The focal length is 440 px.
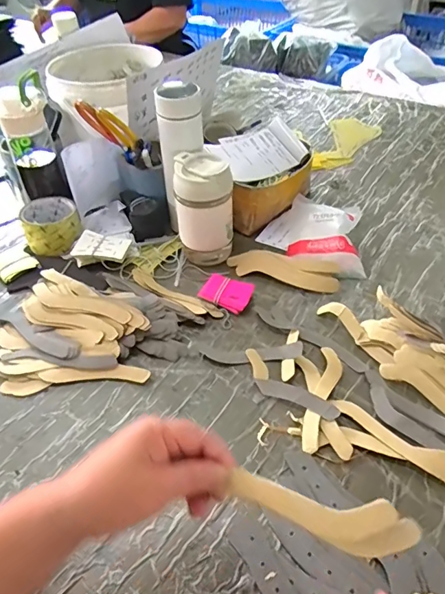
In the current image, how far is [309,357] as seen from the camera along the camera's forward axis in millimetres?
561

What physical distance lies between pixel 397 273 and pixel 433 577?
0.405m

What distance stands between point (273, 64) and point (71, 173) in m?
1.181

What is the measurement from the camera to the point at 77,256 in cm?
68.2

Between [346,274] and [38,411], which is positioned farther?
[346,274]

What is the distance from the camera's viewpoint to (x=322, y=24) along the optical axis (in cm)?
234.7

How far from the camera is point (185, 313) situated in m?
0.600

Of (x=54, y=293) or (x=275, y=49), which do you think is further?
(x=275, y=49)

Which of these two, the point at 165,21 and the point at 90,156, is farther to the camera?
the point at 165,21

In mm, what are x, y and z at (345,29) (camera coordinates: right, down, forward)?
(613, -1333, 2229)

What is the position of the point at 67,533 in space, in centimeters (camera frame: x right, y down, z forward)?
(-10.6, 16.1, 30.2)

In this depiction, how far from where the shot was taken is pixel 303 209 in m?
0.740

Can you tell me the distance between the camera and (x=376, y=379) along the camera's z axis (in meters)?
0.531

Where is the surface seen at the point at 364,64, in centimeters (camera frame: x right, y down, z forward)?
(47.2, -77.1, 148.3)

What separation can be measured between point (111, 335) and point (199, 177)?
0.241 metres

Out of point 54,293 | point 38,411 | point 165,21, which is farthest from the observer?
point 165,21

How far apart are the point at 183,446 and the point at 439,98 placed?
4.664 feet

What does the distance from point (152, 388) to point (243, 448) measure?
13.3 cm

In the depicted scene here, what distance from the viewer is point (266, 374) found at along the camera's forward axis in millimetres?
538

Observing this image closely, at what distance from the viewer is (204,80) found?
0.879 meters

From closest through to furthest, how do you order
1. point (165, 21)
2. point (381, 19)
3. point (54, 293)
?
point (54, 293)
point (165, 21)
point (381, 19)

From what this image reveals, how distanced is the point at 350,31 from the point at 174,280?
2153 millimetres

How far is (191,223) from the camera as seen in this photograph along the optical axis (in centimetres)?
64.8
